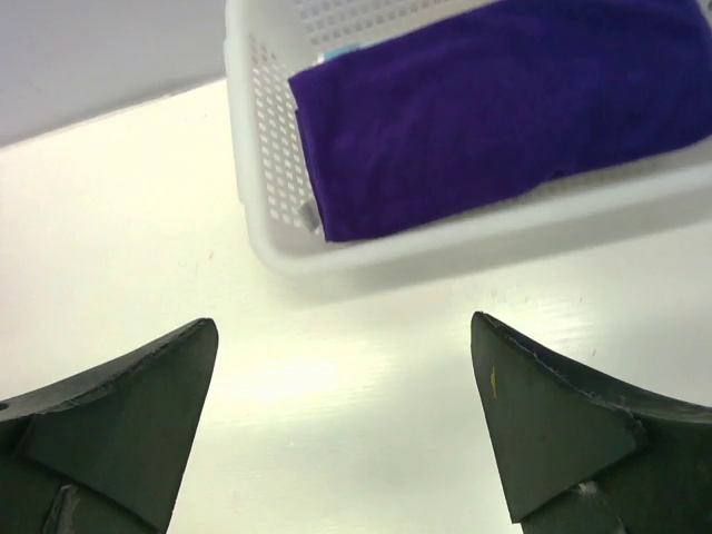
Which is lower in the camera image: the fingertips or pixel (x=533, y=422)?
Pixel (x=533, y=422)
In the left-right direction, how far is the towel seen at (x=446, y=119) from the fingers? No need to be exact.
72 mm to the right
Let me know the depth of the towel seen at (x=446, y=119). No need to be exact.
About 328 mm
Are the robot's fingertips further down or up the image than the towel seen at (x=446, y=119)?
Down
